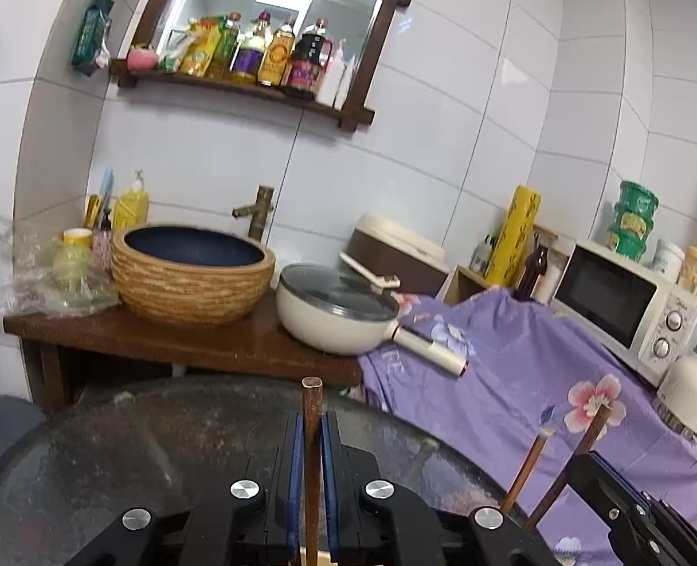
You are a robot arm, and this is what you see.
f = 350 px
How far back from the lens is point (63, 236)? Answer in a sentence.
The camera sees point (63, 236) at a depth of 69.7 centimetres.
Which one is less deep in the scene, point (192, 378) or point (126, 179)? Answer in a sentence.
Of point (192, 378) and point (126, 179), the camera is closer to point (192, 378).
What's the distance from my viewpoint to point (160, 329)? Answer in a sentence.
From where the picture was taken, point (160, 329) is about 63.1 centimetres away.
From the camera's point of view, how much farther is point (277, 216) than point (92, 213)? Answer in a sentence.
Along the depth axis, point (277, 216) lies beyond point (92, 213) by 25.5 centimetres.
Distance of point (502, 357) relative to point (192, 378)? Answer in a sentence.
The vector from point (192, 378) to point (502, 357) has a length of 76.2 centimetres.
how far away is point (502, 357) from the camera in this shot
Answer in a sentence.
Seen from the camera, point (502, 357) lies at a depth of 87.4 centimetres.
